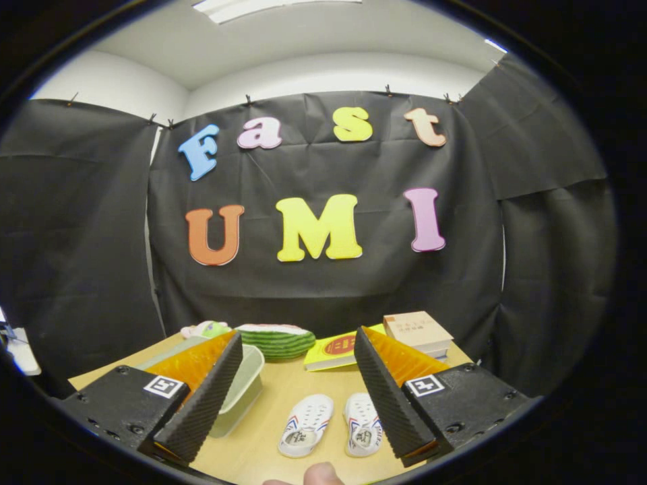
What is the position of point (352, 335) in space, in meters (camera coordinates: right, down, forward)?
(0.105, 0.361, 0.692)

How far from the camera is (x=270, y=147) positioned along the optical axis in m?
1.006

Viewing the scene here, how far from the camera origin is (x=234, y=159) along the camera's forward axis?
3.350 ft

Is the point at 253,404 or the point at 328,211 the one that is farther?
the point at 328,211

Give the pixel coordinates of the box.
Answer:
[242,391]

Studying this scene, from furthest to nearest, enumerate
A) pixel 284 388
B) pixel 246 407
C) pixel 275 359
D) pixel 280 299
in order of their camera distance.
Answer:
1. pixel 280 299
2. pixel 275 359
3. pixel 284 388
4. pixel 246 407

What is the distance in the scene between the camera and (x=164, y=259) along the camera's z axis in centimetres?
97.7

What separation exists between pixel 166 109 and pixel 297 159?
4.531ft

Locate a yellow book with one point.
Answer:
(333, 350)

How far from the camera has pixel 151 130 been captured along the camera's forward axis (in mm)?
1004

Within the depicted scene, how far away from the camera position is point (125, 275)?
30.68 inches

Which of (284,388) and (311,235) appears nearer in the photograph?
(284,388)

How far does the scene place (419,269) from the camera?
908mm

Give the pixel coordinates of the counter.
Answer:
[272, 445]

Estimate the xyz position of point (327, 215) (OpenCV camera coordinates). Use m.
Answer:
(0.020, -0.133, 0.960)

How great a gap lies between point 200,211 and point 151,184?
0.467 m

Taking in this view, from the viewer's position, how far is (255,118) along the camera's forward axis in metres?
1.030

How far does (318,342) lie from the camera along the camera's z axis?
0.708 meters

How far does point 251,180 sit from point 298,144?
0.314 m

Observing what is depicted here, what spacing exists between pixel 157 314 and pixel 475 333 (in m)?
1.736

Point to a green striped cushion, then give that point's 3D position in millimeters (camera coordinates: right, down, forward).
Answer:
[275, 340], at (-144, 356, 623)

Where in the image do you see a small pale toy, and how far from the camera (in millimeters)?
(205, 329), 665 millimeters
